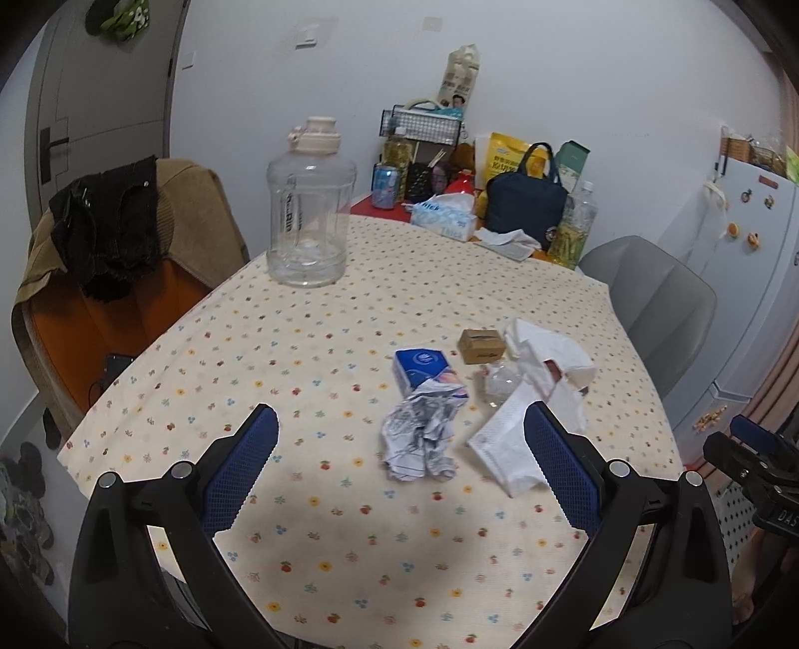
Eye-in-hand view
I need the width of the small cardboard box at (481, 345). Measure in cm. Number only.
3.8
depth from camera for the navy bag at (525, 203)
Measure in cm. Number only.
71.8
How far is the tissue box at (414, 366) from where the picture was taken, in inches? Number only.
11.6
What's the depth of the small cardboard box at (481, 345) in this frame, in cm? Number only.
33.0
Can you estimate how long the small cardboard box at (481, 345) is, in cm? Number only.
5.5
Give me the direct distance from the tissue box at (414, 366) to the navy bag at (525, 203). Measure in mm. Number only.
633
